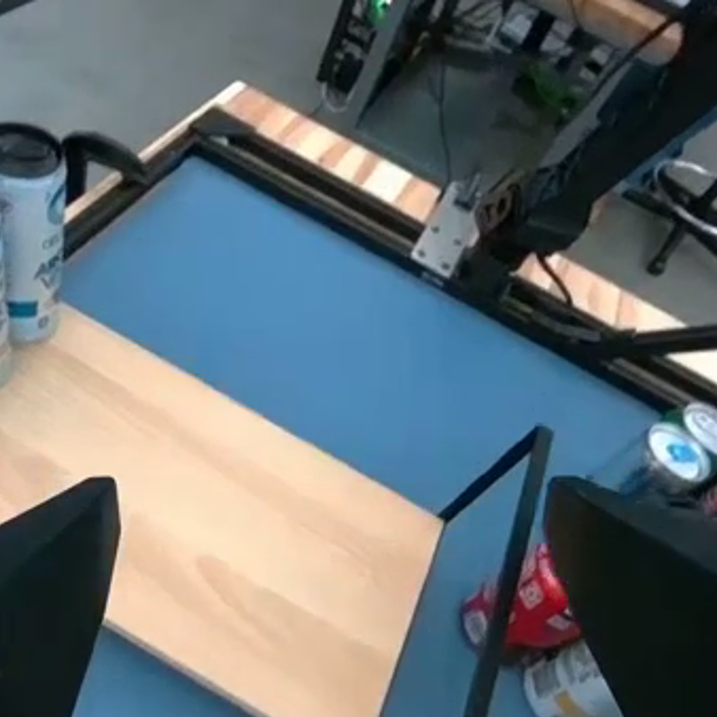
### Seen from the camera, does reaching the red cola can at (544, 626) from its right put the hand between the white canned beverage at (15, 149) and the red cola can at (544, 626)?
No

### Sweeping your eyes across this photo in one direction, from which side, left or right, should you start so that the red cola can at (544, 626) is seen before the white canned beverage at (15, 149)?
Right

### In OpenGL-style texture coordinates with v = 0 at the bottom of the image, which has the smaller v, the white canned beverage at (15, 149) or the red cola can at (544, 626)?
The red cola can

